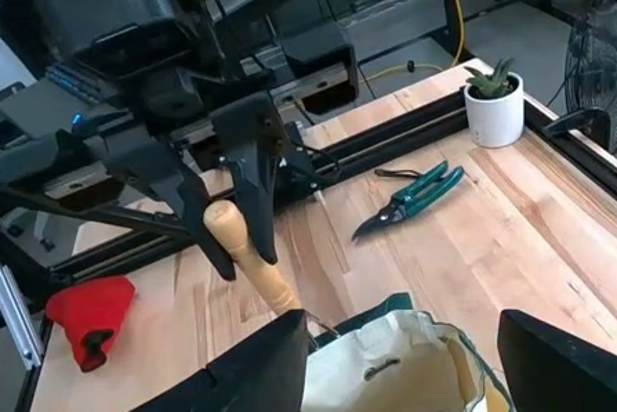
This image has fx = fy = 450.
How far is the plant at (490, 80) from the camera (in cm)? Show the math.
Actual size ≈ 5.0 cm
Edges: (470, 85), (508, 77)
Apparent size = √((508 - 470)² + (85 - 77)²) = 39 px
Distance = focal length × actual size / apparent size = 450 × 5.0 / 39 = 57.7 cm
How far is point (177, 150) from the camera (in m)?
0.230
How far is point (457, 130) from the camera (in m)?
0.669
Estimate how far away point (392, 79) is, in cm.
257.3
